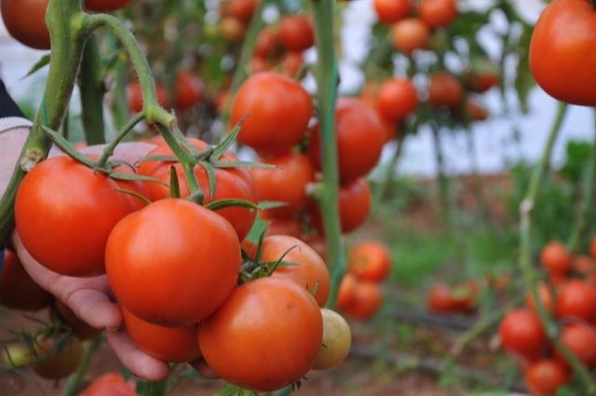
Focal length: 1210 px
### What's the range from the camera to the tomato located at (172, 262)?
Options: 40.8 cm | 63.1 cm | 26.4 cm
63.1 cm

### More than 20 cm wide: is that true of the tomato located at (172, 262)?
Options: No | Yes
No

